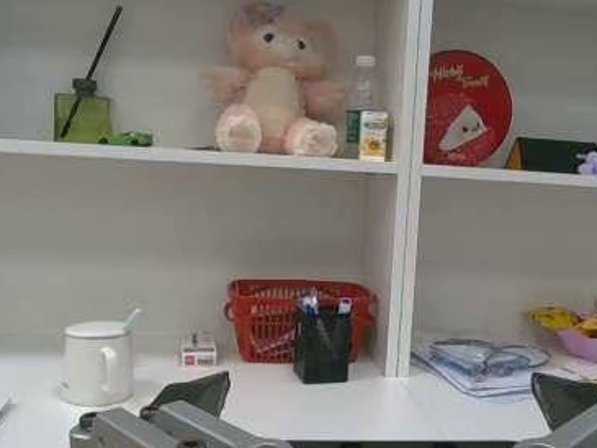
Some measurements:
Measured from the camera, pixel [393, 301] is 101.6 cm away.
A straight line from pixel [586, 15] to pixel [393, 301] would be 72.2 cm long.
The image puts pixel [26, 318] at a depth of 119.5 cm.
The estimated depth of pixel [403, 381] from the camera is 100.7 cm.
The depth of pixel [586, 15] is 123.9 cm.
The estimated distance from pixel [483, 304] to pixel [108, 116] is 80.1 cm.
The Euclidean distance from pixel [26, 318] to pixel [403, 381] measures 68.9 cm.
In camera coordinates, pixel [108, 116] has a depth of 114.0 cm.
